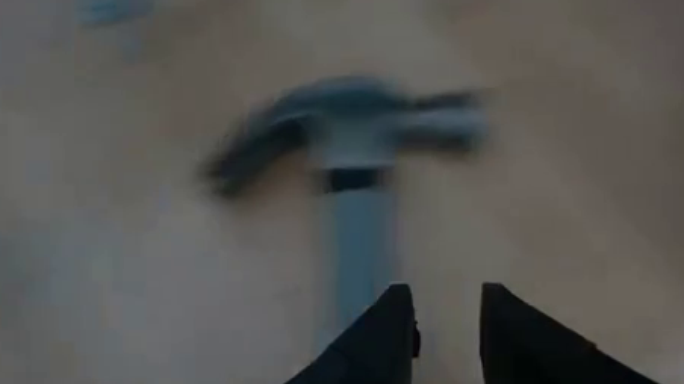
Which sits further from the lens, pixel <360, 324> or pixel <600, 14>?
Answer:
Pixel <600, 14>.
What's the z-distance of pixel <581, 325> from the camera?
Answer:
Around 17.9 centimetres.
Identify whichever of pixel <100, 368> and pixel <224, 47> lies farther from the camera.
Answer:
Pixel <224, 47>.
